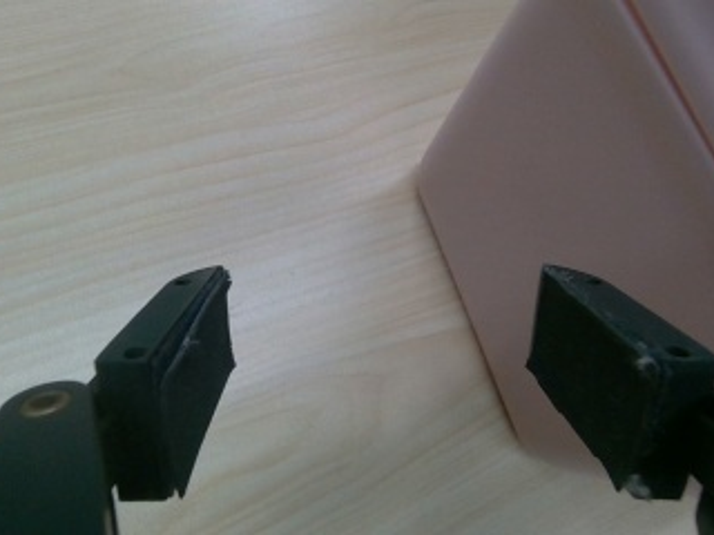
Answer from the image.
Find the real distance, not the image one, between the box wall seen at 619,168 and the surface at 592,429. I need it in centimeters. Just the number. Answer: 7.7
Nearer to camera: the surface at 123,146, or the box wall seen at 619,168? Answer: box wall seen at 619,168
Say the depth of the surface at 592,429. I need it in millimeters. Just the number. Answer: 84
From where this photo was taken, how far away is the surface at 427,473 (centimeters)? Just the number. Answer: 19.1
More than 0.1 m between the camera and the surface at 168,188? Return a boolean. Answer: true
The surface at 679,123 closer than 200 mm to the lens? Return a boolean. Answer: true
